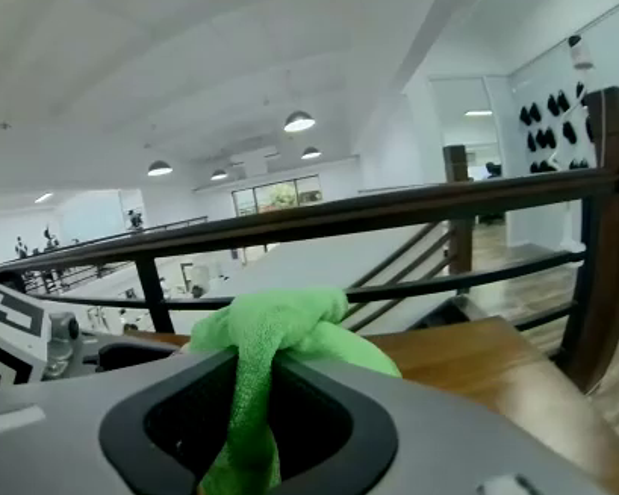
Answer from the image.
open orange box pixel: no open orange box in this image
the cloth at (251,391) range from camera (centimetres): 9
